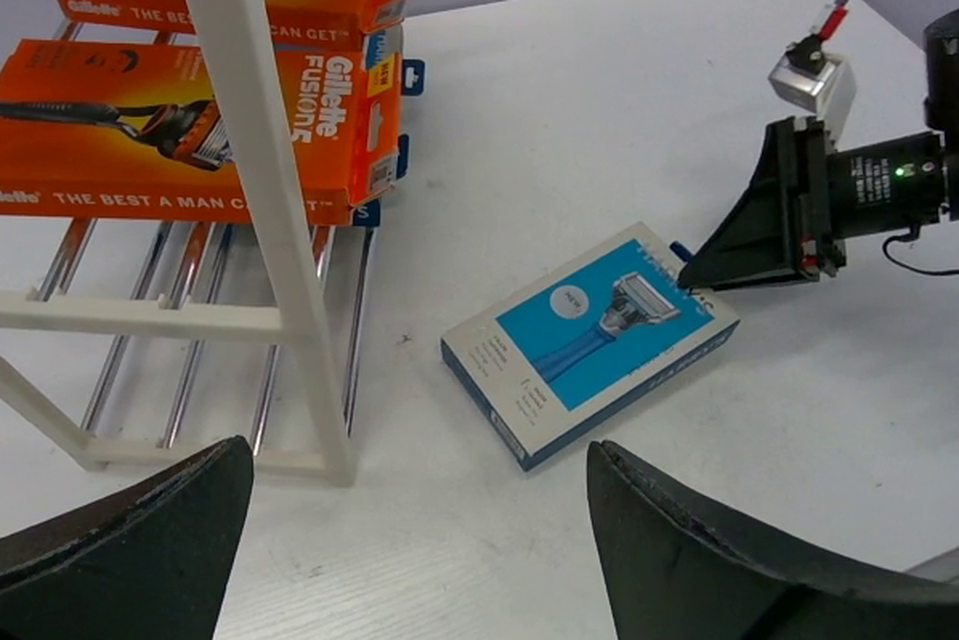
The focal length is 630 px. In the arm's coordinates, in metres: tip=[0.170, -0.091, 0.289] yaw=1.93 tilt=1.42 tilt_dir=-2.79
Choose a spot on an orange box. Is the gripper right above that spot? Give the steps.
Orange box: at (98, 130)
Going straight down, the gripper lands at: (413, 634)
Error right in the image ≈ -0.153 m
Error up in the image ≈ 0.182 m
Image right, in the arm's axes = (cos(yaw), sin(yaw)) = (cos(1.93), sin(1.93)) = (-0.352, 0.936)
Image up, in the arm's axes = (-sin(yaw), cos(yaw)) = (-0.936, -0.352)
Move = error right × image right + error up × image up = -0.153 × (-0.352, 0.936) + 0.182 × (-0.936, -0.352) = (-0.116, -0.207) m
Target = tip + move = (0.170, -0.091) + (-0.116, -0.207) = (0.054, -0.298) m
Distance to move = √((-0.116)² + (-0.207)²) = 0.237 m
Lined up (within 0.02 m)? 0.237 ≥ 0.02, so no
